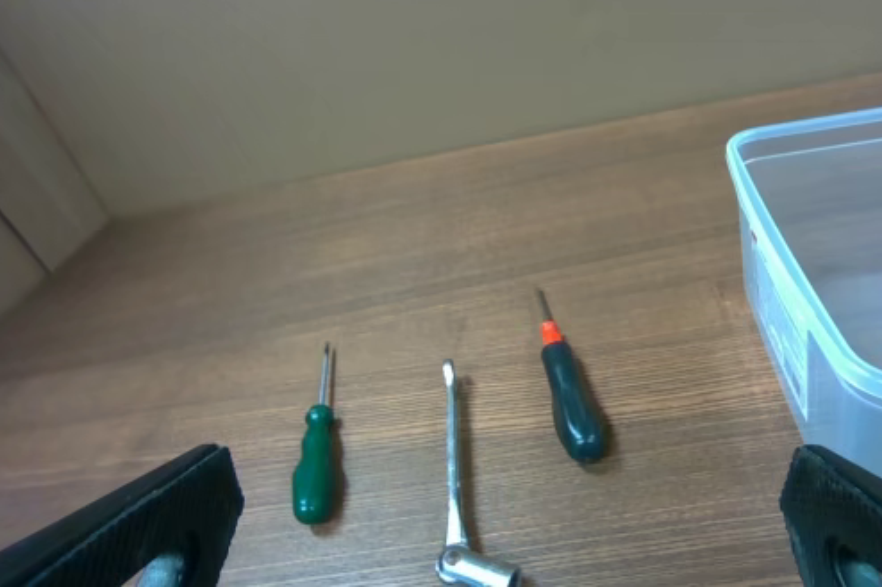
To move the screwdriver near [579, 425] toward the frame edge it is already nearest, should the wrist yaw right or left?
left
Which side edge of the frame is the screwdriver near [579, 425] closest to: left or right?
right
